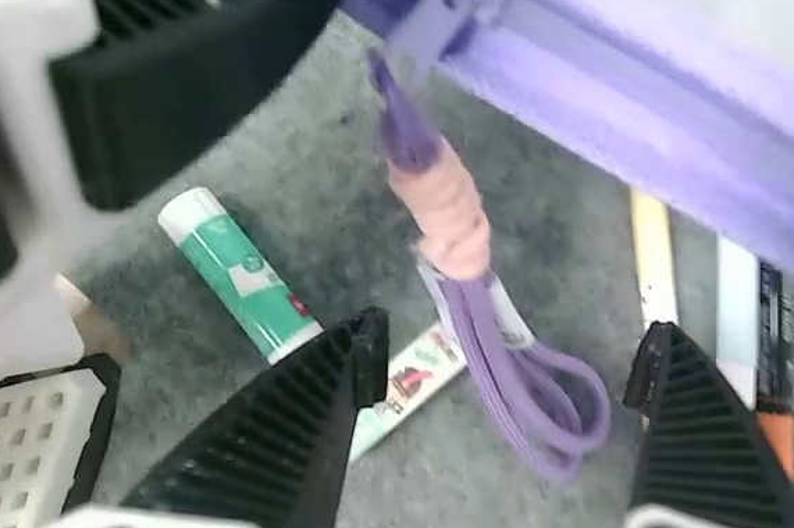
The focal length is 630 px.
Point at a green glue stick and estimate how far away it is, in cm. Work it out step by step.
Pixel: (274, 318)
Opposite edges: (214, 291), (261, 253)
Span in the image = sqrt((261 - 214)^2 + (291 - 253)^2) = 60 px
Physical span: about 1.9 cm
Distance = focal length * physical span / span in the image = 630 * 1.9 / 60 = 19.9 cm
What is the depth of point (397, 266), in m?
0.220
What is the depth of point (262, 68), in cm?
8.8
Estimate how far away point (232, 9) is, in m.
0.079
